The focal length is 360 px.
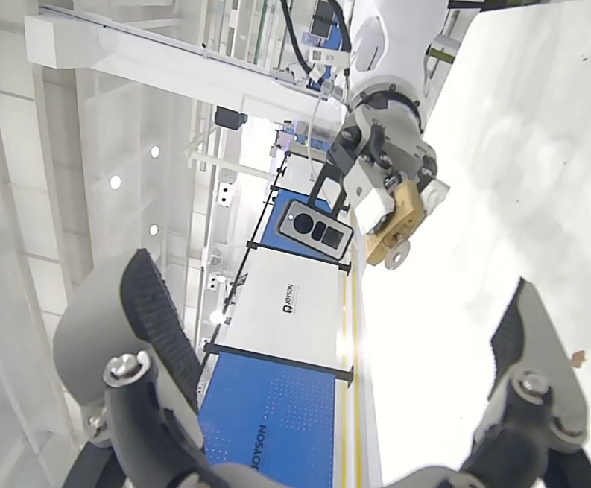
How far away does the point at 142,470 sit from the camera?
0.065m

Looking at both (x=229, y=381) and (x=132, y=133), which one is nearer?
(x=229, y=381)

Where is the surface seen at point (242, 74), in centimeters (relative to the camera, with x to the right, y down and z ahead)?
(-60.7, -196.8, 430.6)

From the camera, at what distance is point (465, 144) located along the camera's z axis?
492 mm

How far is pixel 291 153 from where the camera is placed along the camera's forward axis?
552.4 cm

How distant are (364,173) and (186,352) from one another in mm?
144

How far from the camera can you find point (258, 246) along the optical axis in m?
3.819

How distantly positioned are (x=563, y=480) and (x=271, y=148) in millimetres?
5702

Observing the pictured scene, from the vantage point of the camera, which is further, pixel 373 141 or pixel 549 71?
pixel 549 71

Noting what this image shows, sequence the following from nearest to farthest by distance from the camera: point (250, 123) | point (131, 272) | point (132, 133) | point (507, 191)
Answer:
point (131, 272), point (507, 191), point (132, 133), point (250, 123)

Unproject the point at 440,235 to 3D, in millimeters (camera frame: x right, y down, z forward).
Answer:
(209, -13, 496)

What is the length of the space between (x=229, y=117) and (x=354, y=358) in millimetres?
3885

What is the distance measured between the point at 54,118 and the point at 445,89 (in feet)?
13.854

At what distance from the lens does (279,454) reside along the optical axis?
214.0 centimetres

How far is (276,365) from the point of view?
8.776ft

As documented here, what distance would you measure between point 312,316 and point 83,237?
298.6 cm

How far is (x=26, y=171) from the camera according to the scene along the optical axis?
3.642 metres

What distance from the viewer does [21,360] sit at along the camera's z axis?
163.66 inches

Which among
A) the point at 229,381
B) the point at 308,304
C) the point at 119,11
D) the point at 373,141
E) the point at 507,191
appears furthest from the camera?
the point at 119,11

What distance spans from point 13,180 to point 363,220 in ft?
14.680

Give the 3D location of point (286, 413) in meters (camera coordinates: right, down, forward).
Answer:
(-0.065, 1.149, 2.366)

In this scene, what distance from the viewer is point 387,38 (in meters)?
0.301
